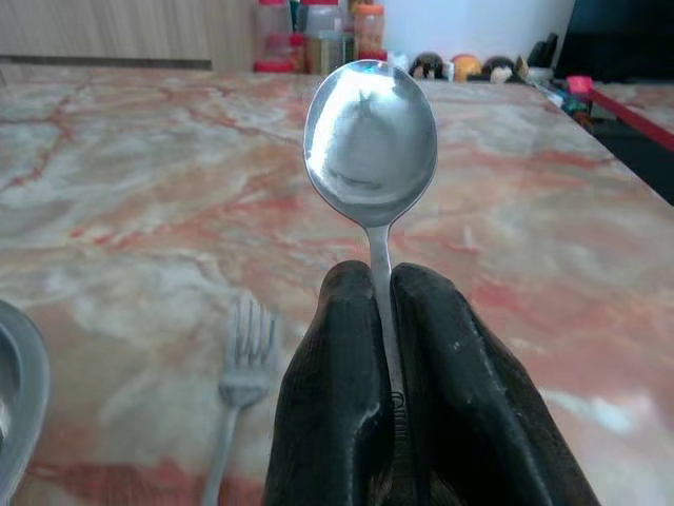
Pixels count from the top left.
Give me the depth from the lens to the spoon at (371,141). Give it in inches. I'd estimate 5.0 inches.
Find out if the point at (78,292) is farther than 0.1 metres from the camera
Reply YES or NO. YES
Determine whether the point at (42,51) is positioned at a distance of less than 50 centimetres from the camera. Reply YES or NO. NO
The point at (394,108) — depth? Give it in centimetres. Around 12.8 centimetres.
